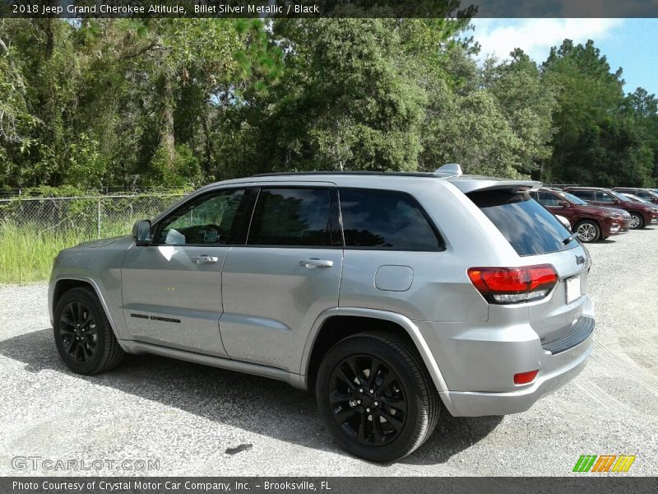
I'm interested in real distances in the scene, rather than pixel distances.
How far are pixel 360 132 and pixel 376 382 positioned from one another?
21581 mm

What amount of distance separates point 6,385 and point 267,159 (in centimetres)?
2628

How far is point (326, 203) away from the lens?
13.5ft

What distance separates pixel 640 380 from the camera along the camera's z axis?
5.39 meters

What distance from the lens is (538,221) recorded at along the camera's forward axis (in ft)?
13.0

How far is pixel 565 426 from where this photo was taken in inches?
169

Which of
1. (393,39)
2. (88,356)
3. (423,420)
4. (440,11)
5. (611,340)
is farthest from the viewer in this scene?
(440,11)

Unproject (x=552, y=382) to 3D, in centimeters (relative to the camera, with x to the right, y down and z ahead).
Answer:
(136, 82, 357)

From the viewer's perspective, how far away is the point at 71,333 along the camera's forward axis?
17.6ft

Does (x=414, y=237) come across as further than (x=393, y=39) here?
No

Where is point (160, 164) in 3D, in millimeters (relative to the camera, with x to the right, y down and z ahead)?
(-7154, -3516, 24984)

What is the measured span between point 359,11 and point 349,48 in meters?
1.64

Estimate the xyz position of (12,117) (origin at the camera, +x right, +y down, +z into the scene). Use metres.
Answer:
(-8.91, -3.65, 16.55)

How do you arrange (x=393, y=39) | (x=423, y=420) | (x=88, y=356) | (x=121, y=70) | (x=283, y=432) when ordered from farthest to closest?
(x=393, y=39)
(x=121, y=70)
(x=88, y=356)
(x=283, y=432)
(x=423, y=420)

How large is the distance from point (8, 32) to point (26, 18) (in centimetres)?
106

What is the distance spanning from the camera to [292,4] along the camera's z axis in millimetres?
26391

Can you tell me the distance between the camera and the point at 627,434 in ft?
13.7

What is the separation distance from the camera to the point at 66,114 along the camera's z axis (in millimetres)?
19953

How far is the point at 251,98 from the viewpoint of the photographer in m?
30.7

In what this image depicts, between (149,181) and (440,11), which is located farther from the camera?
(440,11)

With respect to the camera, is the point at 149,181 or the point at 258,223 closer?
the point at 258,223

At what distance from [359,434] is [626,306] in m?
6.56

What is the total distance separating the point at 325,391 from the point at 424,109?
2592 cm
